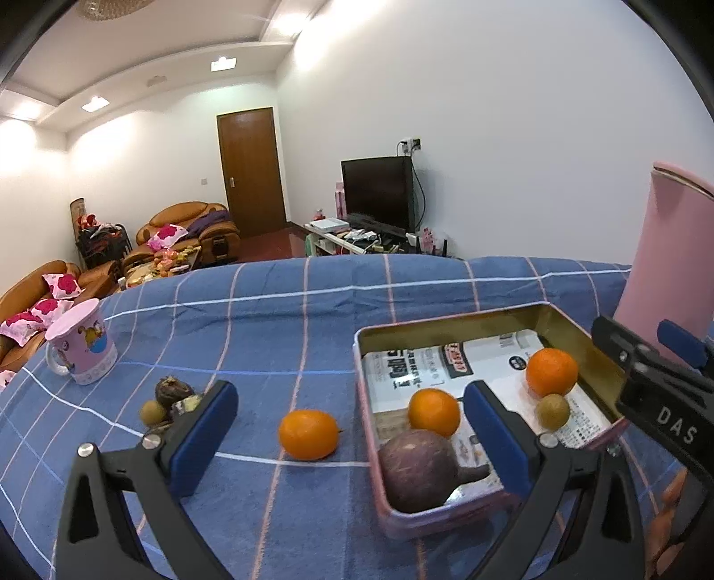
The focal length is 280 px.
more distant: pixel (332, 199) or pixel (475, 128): pixel (332, 199)
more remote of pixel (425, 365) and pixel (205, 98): pixel (205, 98)
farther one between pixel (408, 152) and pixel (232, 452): pixel (408, 152)
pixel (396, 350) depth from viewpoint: 23 cm
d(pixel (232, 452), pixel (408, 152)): 169 cm
